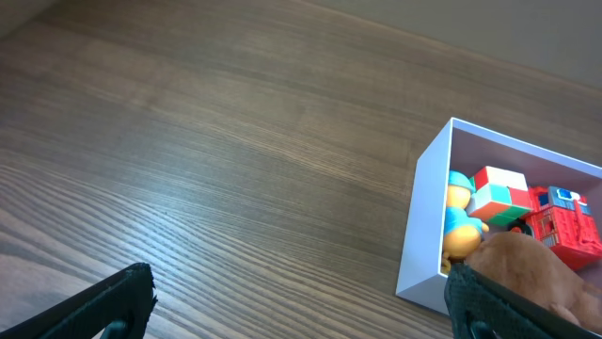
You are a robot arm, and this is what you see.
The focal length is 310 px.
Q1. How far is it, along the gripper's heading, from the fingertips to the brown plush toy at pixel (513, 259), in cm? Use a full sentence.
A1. The forward distance from the fingertips along the gripper's axis to the brown plush toy at pixel (513, 259) is 15.3 cm.

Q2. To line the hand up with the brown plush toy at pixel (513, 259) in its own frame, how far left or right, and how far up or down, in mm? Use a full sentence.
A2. To line the gripper up with the brown plush toy at pixel (513, 259) in its own frame, it should move 203 mm to the right and 132 mm down.

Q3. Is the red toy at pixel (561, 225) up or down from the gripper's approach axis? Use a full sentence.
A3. In the gripper frame, the vertical direction toward the red toy at pixel (561, 225) is down.

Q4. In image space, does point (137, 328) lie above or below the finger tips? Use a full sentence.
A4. Point (137, 328) appears below the finger tips in the photo.

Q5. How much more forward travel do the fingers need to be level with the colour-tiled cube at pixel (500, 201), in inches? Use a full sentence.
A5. Depth-wise, along the approach, the colour-tiled cube at pixel (500, 201) lies in front of the fingers by 8.9 in.

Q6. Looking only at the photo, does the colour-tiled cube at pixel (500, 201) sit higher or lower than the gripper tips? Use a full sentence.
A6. The colour-tiled cube at pixel (500, 201) is higher in the photo.

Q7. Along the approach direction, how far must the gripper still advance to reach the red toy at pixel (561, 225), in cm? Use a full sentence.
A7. In the pointing direction, the distance still to close between the jaws and the red toy at pixel (561, 225) is 18.9 cm.

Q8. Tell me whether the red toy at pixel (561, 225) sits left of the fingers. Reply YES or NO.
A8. NO

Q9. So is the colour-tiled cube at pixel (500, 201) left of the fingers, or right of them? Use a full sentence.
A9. The colour-tiled cube at pixel (500, 201) lies to the gripper's right.

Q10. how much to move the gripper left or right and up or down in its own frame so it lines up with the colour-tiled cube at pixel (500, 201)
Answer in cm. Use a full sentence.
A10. To center the colour-tiled cube at pixel (500, 201) on the tool axis, the gripper moves 22.7 cm to the right and 11.1 cm down.

